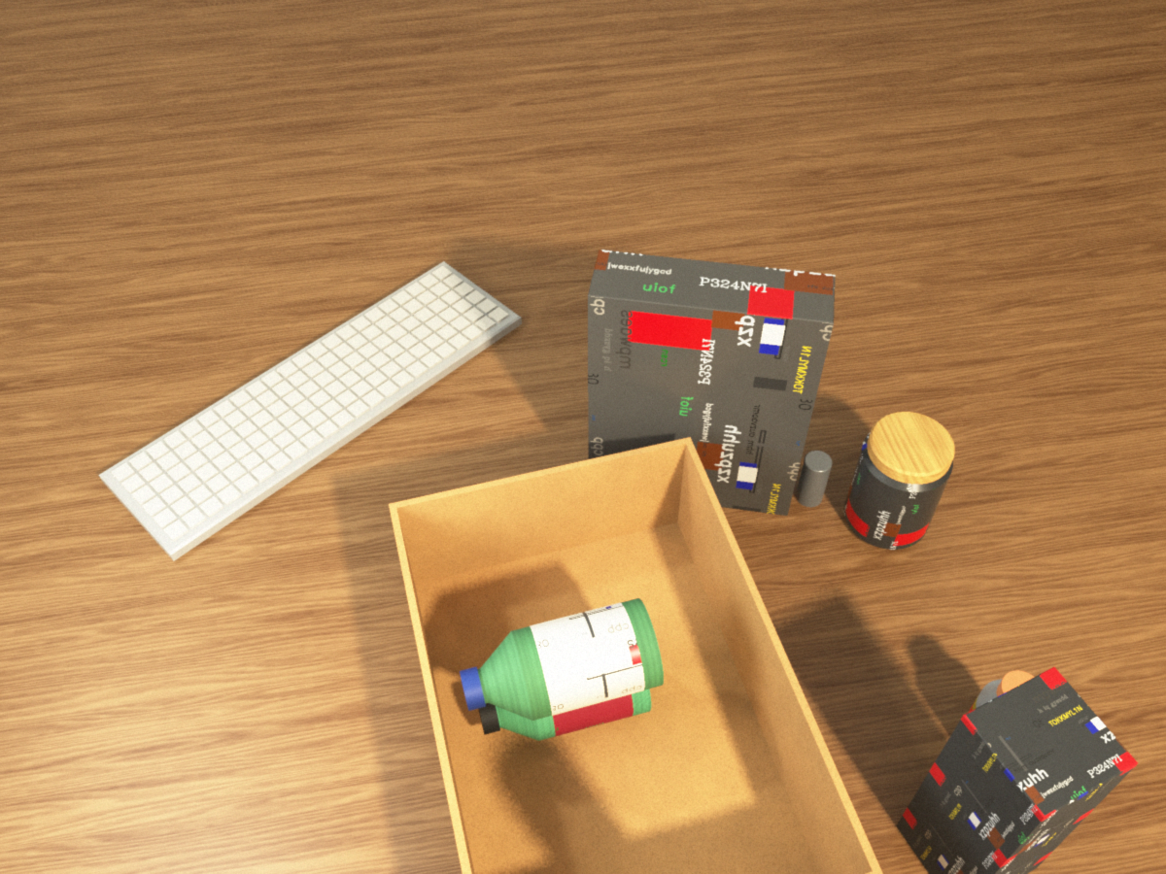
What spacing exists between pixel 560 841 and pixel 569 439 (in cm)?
39.9

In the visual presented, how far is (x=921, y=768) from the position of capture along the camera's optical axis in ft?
2.82

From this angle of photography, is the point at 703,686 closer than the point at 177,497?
Yes

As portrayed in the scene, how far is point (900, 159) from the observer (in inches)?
53.81

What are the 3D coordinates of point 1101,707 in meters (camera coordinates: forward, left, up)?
(0.892, -0.429, -0.224)

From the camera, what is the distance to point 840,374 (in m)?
1.13

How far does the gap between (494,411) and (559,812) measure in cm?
42.1

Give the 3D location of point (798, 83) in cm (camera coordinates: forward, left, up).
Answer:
(147.8, -29.5, 48.5)

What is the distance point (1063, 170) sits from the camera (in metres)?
1.35

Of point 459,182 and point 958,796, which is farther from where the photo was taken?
point 459,182

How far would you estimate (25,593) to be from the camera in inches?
38.14

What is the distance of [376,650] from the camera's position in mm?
930

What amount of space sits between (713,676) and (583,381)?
14.08 inches

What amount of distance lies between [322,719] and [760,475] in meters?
0.43

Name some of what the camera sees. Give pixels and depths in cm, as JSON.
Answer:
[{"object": "jar", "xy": [899, 480], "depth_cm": 91.5}, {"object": "bottle", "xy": [569, 662], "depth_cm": 78.1}]

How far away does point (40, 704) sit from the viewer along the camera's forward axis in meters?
0.90

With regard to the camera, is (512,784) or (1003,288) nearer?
(512,784)

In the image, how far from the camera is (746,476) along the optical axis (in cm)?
98.1
